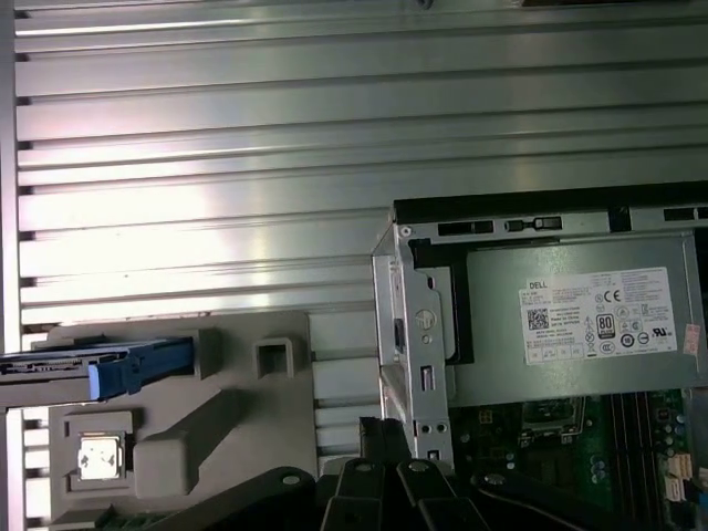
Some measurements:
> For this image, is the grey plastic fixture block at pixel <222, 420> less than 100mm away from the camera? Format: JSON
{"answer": false}
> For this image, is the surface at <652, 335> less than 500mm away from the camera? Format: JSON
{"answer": true}
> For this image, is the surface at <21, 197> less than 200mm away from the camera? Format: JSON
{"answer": false}
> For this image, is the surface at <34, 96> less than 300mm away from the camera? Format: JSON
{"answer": false}
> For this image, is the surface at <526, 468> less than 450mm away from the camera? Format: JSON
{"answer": true}
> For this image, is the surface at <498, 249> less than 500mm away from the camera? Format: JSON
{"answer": true}
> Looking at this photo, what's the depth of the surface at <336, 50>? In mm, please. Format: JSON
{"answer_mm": 388}
